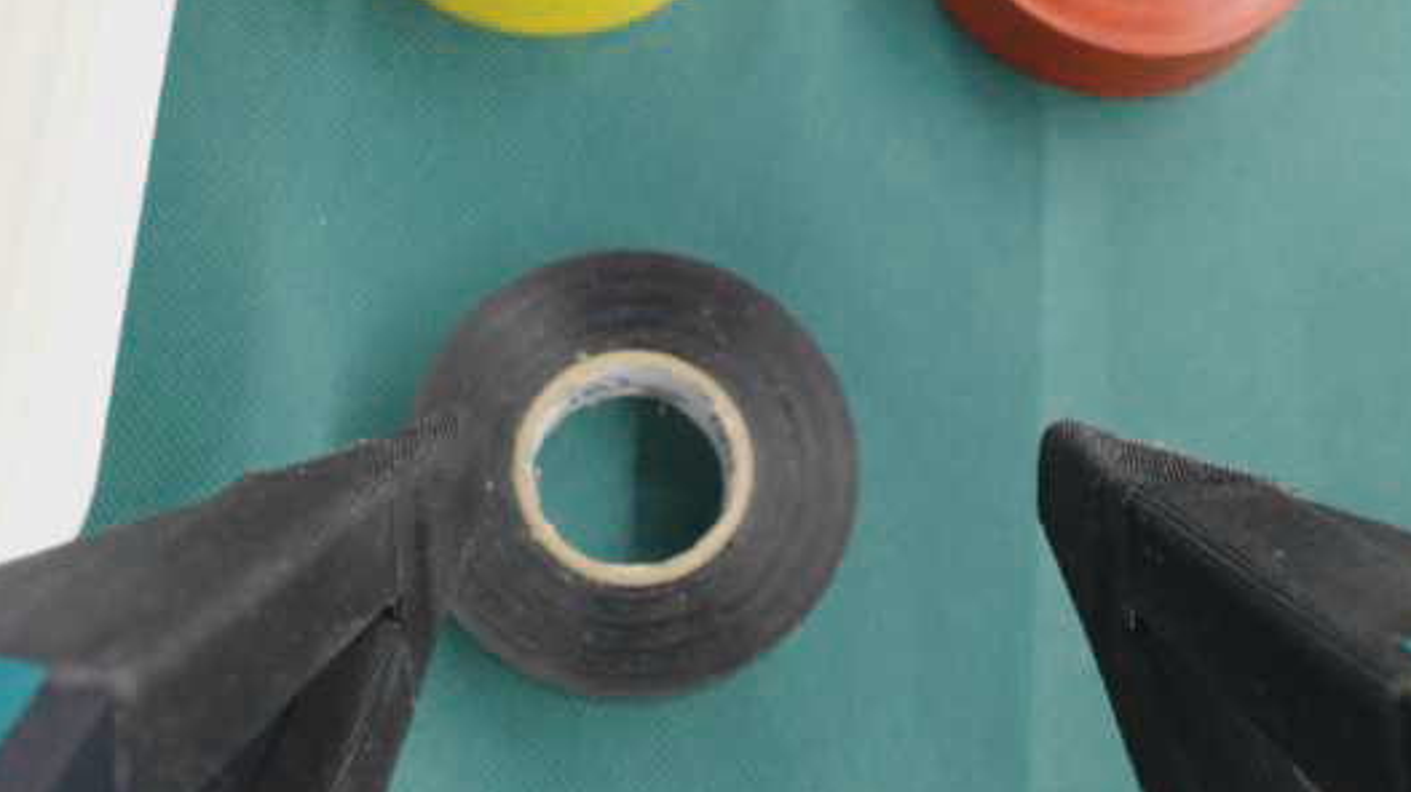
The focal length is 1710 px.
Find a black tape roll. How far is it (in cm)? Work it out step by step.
Pixel: (606, 327)
Opposite edges: (612, 256), (677, 692)
Apparent size = √((677 − 612)² + (692 − 256)²) = 441 px
Real size ≈ 6.8 cm
Distance from the camera = focal length × real size / apparent size = 1710 × 6.8 / 441 = 26.4 cm
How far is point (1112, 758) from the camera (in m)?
0.272
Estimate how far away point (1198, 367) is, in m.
0.291
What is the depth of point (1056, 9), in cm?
28.5
